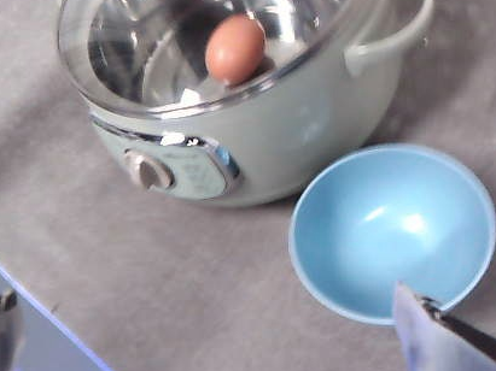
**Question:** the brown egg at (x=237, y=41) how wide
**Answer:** 44 millimeters

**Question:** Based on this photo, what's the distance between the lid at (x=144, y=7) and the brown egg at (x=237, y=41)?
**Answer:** 103 millimeters

